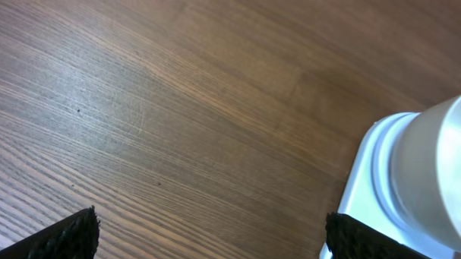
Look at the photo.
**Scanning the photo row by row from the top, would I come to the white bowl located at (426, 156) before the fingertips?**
yes

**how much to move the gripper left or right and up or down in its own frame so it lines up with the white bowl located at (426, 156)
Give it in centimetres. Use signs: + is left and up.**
-17.9, -3.4

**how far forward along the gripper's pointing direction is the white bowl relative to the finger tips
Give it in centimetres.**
11.1

